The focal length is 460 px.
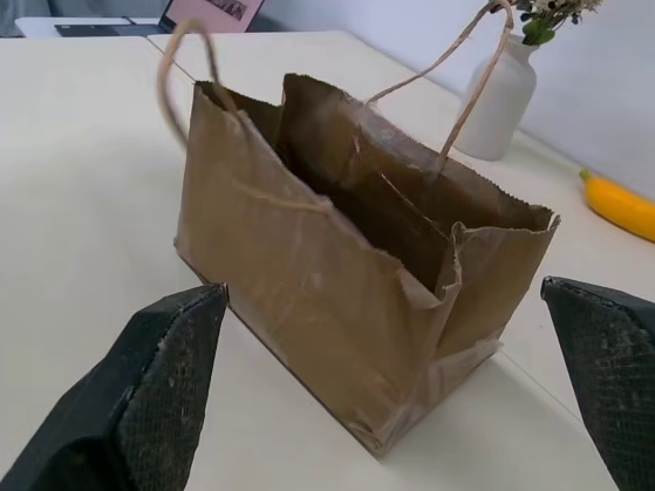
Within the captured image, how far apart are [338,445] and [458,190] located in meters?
0.160

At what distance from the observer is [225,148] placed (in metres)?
0.266

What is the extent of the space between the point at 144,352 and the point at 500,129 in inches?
24.07

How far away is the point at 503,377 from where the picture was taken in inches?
12.44

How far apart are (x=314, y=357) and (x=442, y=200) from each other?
0.117 meters

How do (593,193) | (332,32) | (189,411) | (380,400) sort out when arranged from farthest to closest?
(332,32) > (593,193) > (380,400) > (189,411)

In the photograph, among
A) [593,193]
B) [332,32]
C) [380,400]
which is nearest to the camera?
[380,400]

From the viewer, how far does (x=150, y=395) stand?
2.54 inches

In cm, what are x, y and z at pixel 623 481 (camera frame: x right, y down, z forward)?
(4.9, 3.9, 7.4)

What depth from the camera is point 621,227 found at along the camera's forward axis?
55.8 centimetres

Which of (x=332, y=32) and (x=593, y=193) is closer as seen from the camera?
(x=593, y=193)

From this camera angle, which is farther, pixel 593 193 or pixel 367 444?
pixel 593 193

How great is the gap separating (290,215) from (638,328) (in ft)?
0.616

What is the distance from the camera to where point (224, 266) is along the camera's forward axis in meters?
0.301

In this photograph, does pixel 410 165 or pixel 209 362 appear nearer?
pixel 209 362

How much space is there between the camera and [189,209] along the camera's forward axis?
12.30 inches

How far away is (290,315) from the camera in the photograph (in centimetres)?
26.8

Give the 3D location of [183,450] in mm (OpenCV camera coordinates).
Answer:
(-24, 34, 76)

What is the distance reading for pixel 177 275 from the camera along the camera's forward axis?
0.338 m

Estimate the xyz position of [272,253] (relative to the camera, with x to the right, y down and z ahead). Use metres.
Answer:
(-0.031, 0.005, 0.263)

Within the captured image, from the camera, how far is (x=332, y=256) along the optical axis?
22.9cm

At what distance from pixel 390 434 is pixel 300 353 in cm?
6.8

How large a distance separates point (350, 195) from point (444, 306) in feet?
0.407
